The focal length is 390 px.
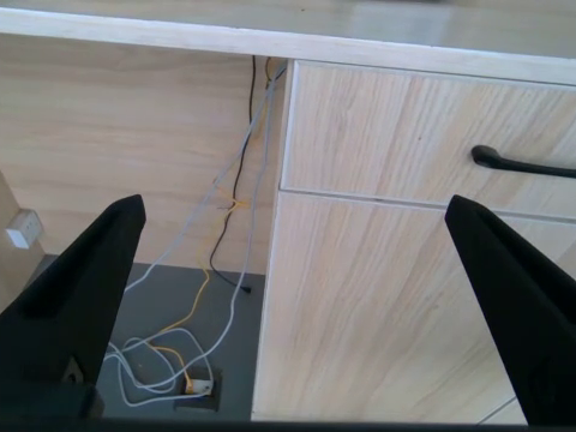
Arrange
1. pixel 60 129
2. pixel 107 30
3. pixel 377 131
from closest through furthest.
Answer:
1. pixel 107 30
2. pixel 377 131
3. pixel 60 129

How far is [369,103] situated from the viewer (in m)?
0.324

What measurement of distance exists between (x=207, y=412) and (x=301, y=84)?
1.010m

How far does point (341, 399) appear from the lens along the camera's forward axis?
2.543ft

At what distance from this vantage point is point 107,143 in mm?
1021

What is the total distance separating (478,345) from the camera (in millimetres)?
585

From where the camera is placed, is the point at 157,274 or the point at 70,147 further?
the point at 157,274

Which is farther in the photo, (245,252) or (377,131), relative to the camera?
(245,252)

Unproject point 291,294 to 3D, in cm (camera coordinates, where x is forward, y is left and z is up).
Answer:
(52.5, -0.4, -10.3)

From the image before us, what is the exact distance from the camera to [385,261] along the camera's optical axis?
0.464 meters

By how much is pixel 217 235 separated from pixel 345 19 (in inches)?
38.22

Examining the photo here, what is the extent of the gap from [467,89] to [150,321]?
3.768ft

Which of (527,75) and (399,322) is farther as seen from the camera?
(399,322)

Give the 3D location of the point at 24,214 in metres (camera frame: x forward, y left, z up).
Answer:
(1.189, 0.793, 0.004)

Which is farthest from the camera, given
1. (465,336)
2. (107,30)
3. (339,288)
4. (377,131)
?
(465,336)

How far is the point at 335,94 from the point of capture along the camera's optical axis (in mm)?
319

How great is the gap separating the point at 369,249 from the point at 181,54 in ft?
2.072

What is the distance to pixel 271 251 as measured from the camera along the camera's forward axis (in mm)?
466

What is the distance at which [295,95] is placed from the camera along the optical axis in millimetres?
322

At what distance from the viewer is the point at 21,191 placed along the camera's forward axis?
1167 millimetres

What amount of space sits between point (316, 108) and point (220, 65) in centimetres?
60.2

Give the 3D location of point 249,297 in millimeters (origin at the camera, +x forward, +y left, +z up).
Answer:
(1296, 125, -264)

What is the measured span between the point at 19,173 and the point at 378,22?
1141mm
